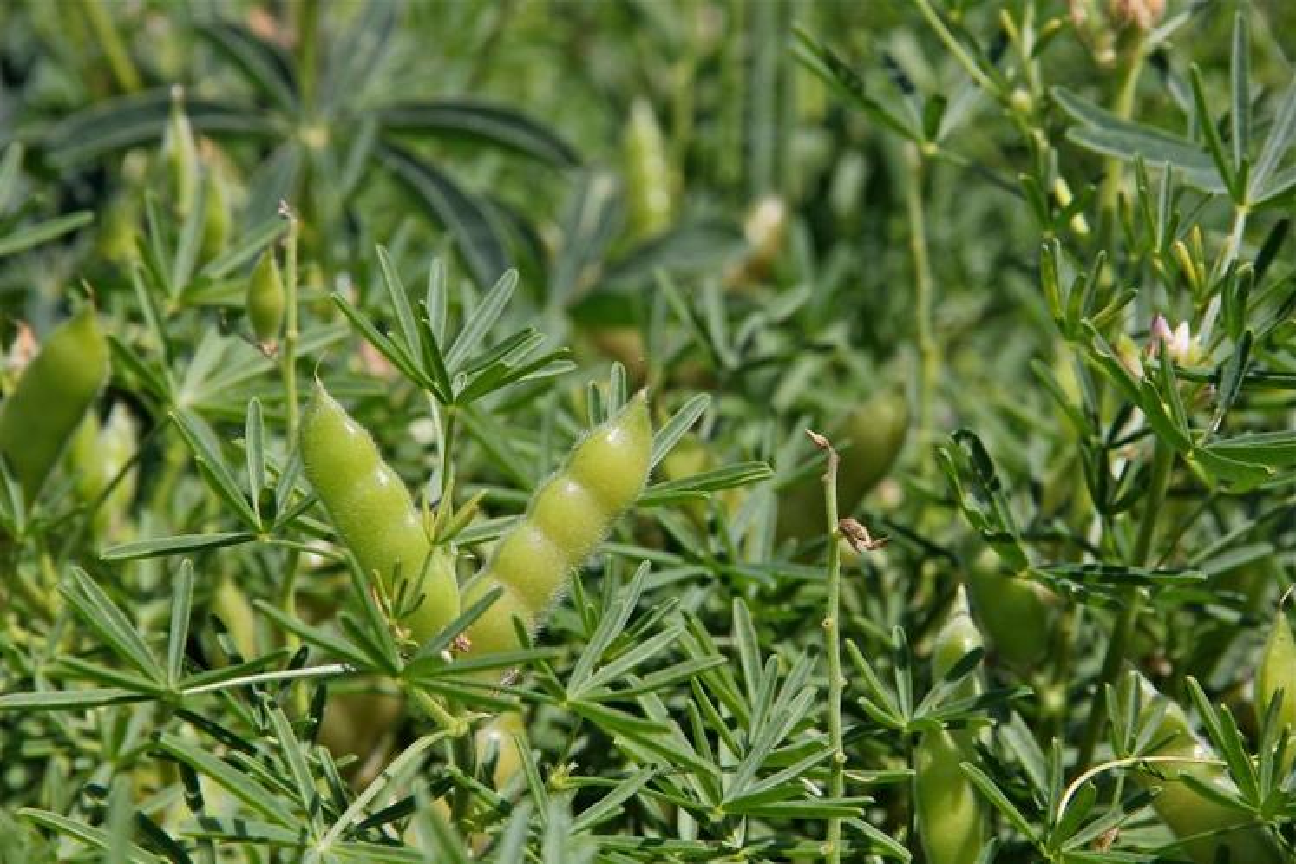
Q: length the young pod located at (x=561, y=526) please
Use cm. Round it. Tell me briefly.
A: Estimated 5 cm.
Q: Any idea how wide the young pod located at (x=561, y=526) is, in cm? Round it. Tell me briefly.
A: Probably around 1 cm.
Q: Can you estimate how far the curved stem located at (x=922, y=295) is from the young pod located at (x=561, y=526), in cm? Round it. Tell me briefly.
A: Somewhere around 19 cm.
